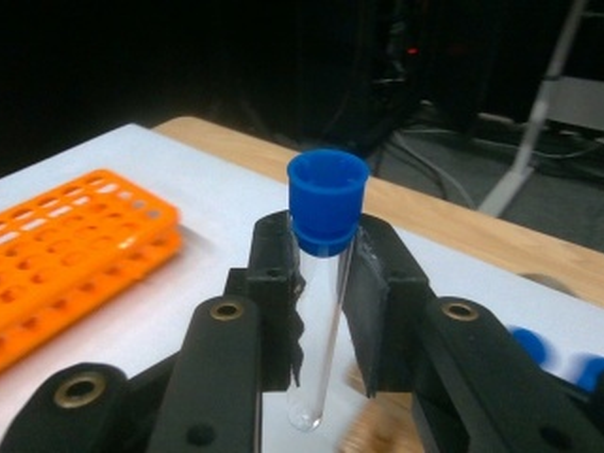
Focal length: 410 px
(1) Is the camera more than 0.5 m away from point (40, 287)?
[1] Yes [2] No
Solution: [2] No
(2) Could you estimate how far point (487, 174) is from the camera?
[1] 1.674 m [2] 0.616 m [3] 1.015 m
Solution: [1] 1.674 m
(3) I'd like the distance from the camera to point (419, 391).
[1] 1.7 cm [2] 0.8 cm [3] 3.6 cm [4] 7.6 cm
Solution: [4] 7.6 cm
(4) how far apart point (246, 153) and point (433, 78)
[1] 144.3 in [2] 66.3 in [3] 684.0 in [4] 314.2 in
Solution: [2] 66.3 in
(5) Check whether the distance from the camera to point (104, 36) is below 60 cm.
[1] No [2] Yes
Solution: [1] No
